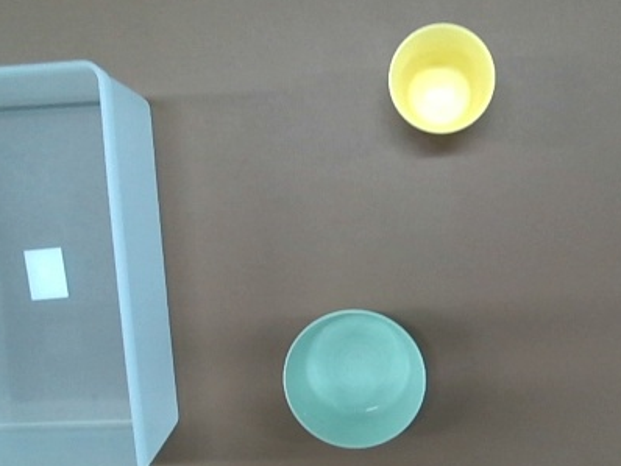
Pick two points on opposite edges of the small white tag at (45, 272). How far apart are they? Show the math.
True size ≈ 4.6 cm
Edges: (42, 249), (50, 298)
Apparent size = √((50 − 42)² + (298 − 249)²) = 50 px
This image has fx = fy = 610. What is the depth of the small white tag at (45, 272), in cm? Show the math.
Distance from the camera = focal length × true size ÷ apparent size = 610 × 4.6 ÷ 50 = 56.1 cm
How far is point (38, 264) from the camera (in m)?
0.55
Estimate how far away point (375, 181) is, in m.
0.53
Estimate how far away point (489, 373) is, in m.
0.55
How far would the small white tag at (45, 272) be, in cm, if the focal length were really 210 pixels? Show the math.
Distance from the camera = focal length × true size ÷ apparent size = 210 × 4.6 ÷ 50 = 19.3 cm
